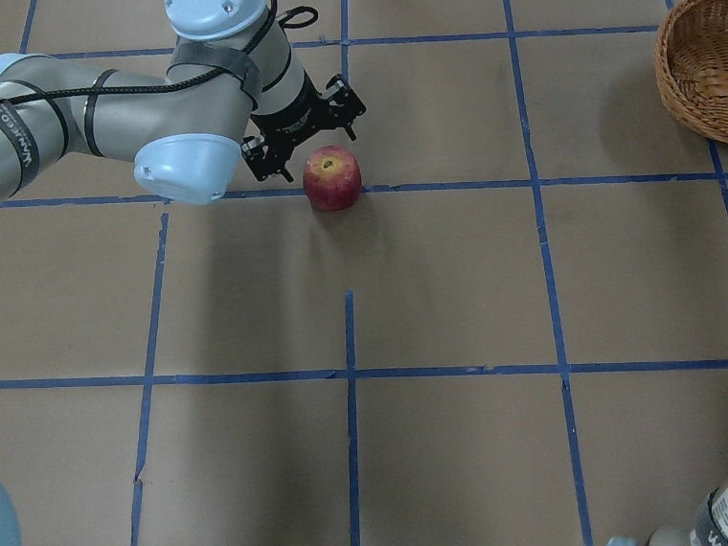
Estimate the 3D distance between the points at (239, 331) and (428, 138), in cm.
35.7
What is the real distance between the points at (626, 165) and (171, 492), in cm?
68.6
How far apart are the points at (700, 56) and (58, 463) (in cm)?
96.8
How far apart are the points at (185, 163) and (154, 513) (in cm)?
44.2
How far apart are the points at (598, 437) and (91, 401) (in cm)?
58.2
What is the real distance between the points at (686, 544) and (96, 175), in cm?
77.4
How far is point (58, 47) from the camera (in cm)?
100.6
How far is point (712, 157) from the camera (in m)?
0.872
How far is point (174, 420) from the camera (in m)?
0.773
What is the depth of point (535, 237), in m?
0.841
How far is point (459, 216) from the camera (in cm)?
86.3
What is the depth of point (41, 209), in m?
0.899
